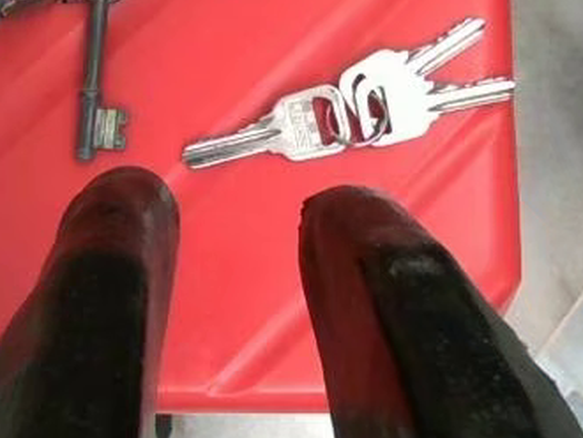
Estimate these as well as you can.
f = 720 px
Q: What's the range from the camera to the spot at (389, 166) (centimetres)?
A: Close to 21.3 cm.
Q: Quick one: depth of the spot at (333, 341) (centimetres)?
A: Its depth is about 8.7 cm.
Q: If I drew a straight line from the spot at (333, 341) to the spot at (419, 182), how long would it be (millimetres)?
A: Just about 134 mm.
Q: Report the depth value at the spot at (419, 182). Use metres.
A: Around 0.215 m.
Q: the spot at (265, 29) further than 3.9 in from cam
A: Yes
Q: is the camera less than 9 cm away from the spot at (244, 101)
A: No
